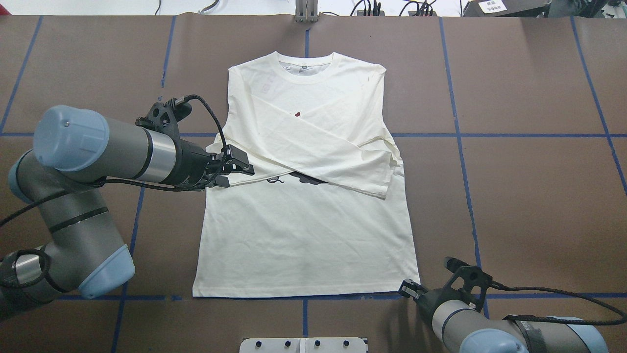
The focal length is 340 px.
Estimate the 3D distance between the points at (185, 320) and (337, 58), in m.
0.77
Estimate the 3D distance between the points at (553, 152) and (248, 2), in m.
1.06
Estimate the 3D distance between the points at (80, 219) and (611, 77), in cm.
131.4
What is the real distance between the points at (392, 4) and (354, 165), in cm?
70.1
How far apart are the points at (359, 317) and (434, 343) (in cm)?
16.5
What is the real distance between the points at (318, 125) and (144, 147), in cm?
51.5
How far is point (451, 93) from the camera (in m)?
0.95
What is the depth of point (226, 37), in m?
1.02
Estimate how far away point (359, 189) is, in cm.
84.1
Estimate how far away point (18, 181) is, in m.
0.45
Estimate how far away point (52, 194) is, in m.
0.45
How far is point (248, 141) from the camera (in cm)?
87.2
